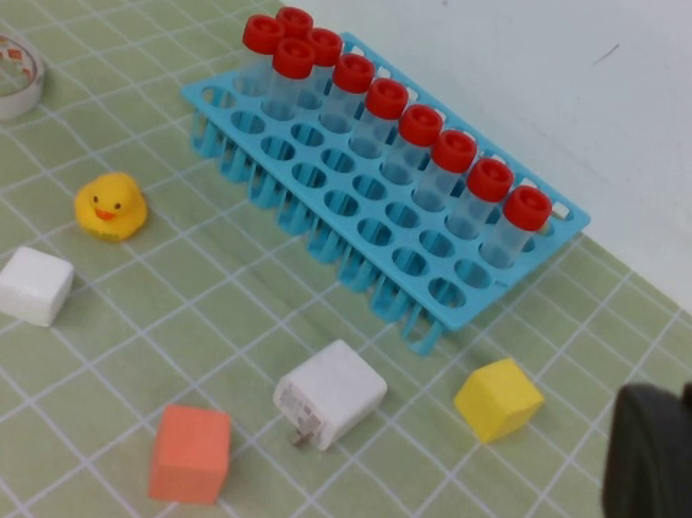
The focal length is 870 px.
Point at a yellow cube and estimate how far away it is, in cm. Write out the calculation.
Location: (499, 398)
Edges: (467, 422), (526, 378)
Span in the image = √((526 - 467)² + (422 - 378)²) = 74 px
Real span ≈ 4.7 cm
Depth = focal length · real span / span in the image = 870 · 4.7 / 74 = 55.3 cm
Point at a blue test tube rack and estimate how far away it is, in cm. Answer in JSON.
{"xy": [299, 170], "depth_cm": 64.2}
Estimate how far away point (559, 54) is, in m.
0.72
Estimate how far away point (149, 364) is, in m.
0.53
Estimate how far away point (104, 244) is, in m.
0.59
